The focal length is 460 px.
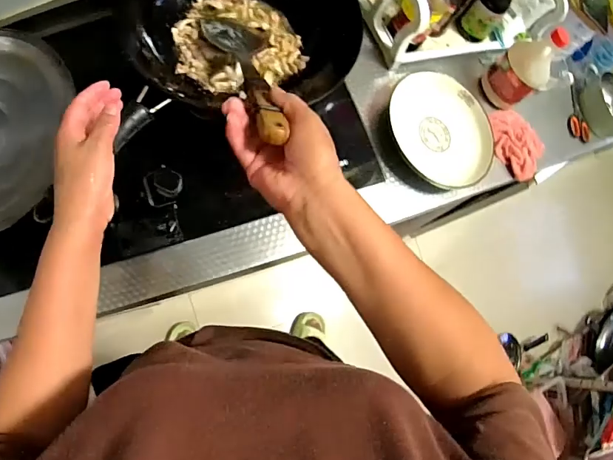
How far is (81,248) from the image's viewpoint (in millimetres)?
341

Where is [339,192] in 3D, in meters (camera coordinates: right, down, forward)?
(0.026, -0.029, 0.357)

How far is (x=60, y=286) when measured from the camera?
1.082 ft

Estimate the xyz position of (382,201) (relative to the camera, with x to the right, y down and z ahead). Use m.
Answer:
(0.121, -0.045, 0.715)

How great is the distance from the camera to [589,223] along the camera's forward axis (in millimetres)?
2601

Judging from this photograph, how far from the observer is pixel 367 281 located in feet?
1.17

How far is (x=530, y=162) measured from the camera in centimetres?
77.9

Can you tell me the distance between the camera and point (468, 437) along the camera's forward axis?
0.28m

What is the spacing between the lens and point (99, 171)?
351mm

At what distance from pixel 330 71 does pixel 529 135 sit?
44.6 centimetres

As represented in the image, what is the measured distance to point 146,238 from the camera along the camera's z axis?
608mm

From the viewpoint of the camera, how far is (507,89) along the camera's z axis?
2.433 ft

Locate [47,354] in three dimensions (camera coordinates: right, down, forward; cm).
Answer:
(-20.9, 10.4, 32.0)
